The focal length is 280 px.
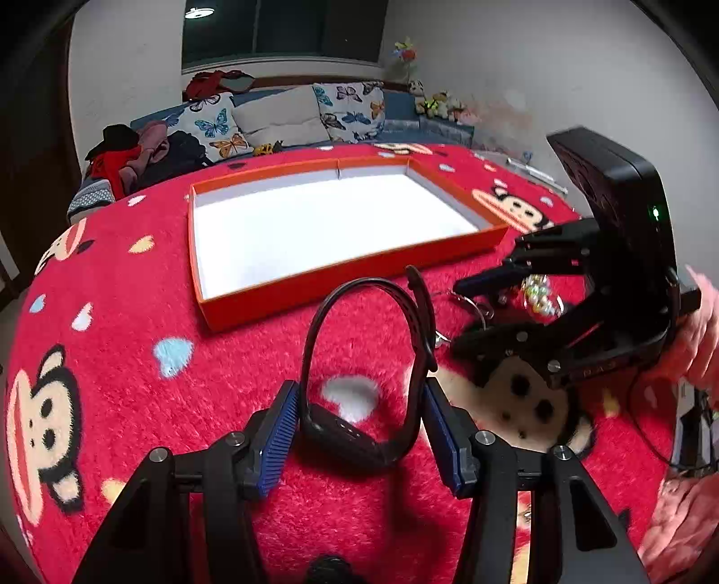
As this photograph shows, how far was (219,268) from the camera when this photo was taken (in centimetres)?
20.2

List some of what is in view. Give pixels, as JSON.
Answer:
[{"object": "smartwatch band", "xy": [366, 373]}]

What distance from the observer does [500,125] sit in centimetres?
160.1

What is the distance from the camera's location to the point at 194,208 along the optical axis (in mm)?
246

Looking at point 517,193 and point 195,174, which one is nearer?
point 195,174

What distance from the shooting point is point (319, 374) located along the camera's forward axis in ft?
0.522

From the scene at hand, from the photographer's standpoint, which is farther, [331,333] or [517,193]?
[517,193]

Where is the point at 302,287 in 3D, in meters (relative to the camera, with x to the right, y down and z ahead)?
(-0.037, -0.017, 0.176)

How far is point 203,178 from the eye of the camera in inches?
12.67

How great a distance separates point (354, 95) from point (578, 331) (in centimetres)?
211.0

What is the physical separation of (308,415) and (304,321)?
8.6cm

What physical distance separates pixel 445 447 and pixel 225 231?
0.830 feet

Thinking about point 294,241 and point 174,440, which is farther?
point 294,241

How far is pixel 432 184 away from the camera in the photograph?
339mm

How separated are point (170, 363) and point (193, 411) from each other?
3.9cm

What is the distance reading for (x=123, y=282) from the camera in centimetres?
18.3

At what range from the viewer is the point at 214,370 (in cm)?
14.9

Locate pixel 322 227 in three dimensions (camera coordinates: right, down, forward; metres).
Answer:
(-0.035, -0.080, 0.252)
